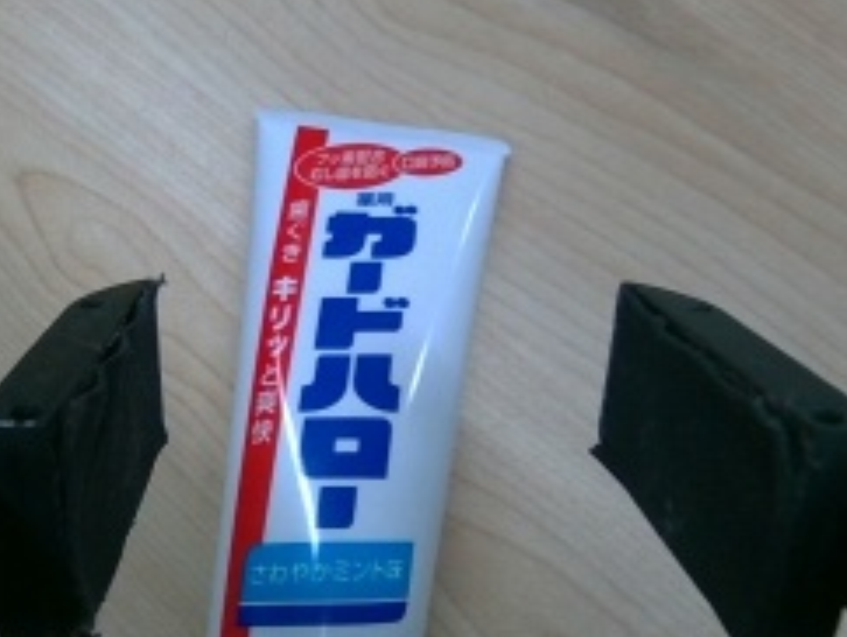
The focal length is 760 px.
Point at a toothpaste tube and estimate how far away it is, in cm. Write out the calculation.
Position in the image: (372, 208)
Edge pixels: (235, 405), (451, 427)
Size in the image = √((451 − 235)² + (427 − 405)²) = 217 px
Physical size ≈ 4.5 cm
Depth = focal length × physical size ÷ size in the image = 760 × 4.5 ÷ 217 = 15.8 cm
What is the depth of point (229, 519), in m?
0.149
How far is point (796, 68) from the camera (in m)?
0.192
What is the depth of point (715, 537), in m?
0.077
